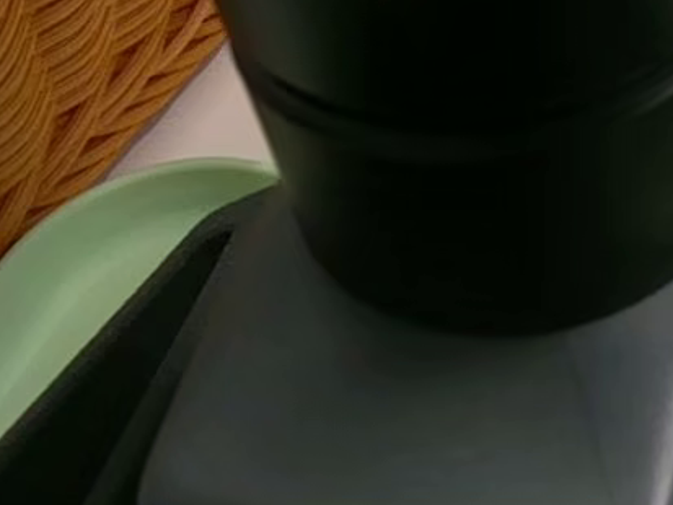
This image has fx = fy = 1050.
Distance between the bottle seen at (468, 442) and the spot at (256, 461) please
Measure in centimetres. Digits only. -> 1.3
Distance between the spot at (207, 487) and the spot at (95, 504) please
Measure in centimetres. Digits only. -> 2.1
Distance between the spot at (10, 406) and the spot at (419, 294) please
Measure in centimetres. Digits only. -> 16.0
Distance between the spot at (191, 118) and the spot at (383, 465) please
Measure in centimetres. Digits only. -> 20.5
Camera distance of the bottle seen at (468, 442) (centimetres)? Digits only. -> 6.1
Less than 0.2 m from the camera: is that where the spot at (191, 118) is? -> No.
